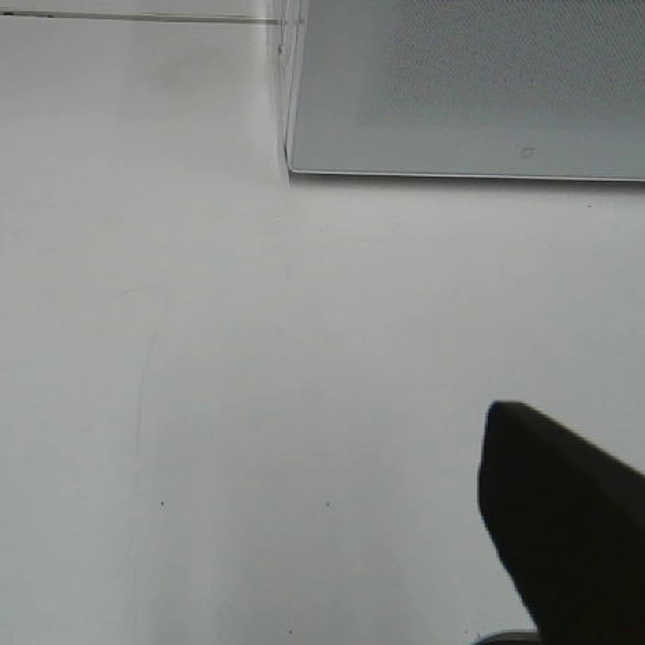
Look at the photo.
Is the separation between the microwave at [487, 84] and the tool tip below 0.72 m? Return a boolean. true
